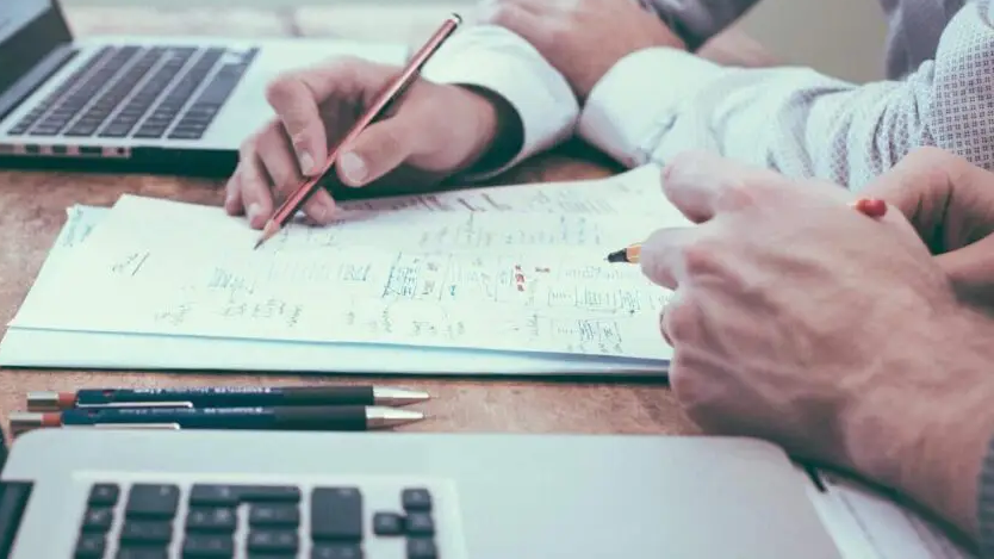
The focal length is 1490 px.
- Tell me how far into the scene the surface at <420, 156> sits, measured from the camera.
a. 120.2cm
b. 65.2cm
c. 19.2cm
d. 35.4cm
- b.
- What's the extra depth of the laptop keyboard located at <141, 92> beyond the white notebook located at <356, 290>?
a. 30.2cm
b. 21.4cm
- b.
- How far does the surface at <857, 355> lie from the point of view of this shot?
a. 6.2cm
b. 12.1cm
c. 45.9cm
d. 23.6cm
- c.
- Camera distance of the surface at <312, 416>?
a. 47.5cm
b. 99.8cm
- a.
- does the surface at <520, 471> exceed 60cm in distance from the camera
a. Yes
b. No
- b.
